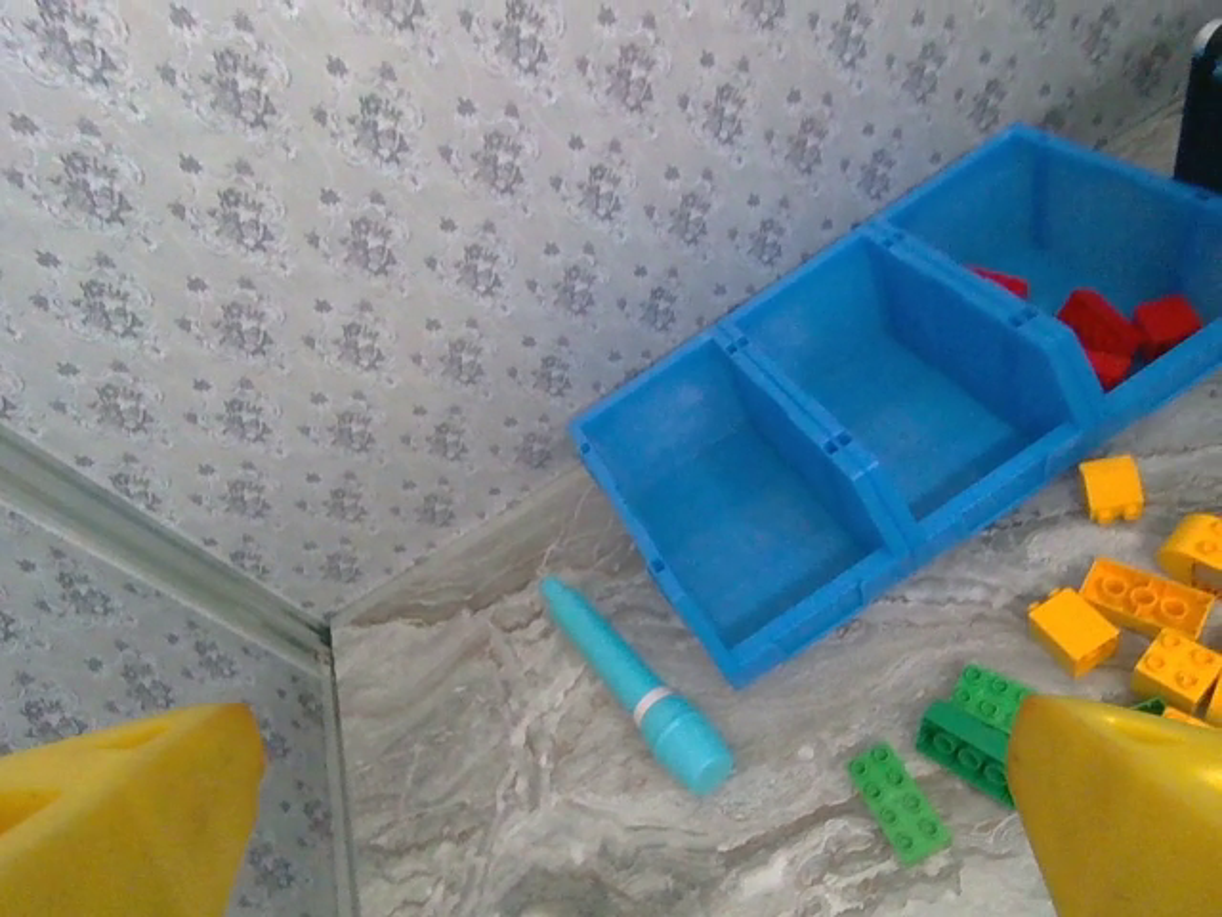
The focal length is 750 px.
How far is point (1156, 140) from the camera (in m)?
0.713
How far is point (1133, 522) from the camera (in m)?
0.506
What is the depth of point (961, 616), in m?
0.517
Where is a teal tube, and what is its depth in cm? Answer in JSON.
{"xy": [680, 736], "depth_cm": 50.3}
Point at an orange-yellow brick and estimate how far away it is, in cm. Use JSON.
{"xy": [1177, 669], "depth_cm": 41.4}
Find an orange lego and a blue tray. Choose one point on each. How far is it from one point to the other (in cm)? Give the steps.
Orange lego: at (1079, 639), depth ≈ 45.0 cm
Blue tray: at (884, 402), depth ≈ 64.5 cm
Offset across the image ≈ 16.6 cm
Depth offset = 64.5 - 45.0 = 19.5 cm
Distance = √(offset across the image² + depth offset²) = √(16.6² + 19.5²) = 25.6 cm
